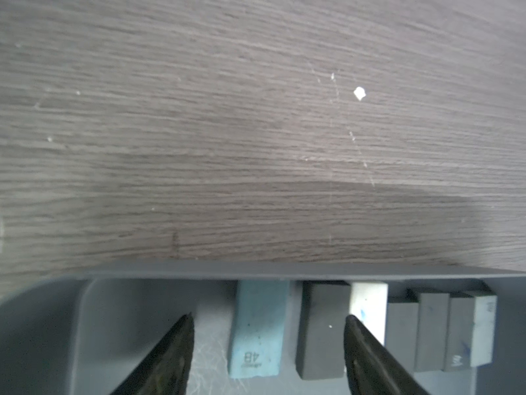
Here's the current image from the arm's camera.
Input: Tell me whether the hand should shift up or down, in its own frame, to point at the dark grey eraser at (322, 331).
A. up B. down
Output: B.
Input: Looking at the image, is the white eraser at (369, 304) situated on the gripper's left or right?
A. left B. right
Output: B.
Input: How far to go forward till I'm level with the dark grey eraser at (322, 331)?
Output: 1.4 cm
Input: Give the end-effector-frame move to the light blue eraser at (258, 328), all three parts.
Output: left: 0.8 cm / down: 1.4 cm / forward: 0.8 cm
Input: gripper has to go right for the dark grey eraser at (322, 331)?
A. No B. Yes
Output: B.
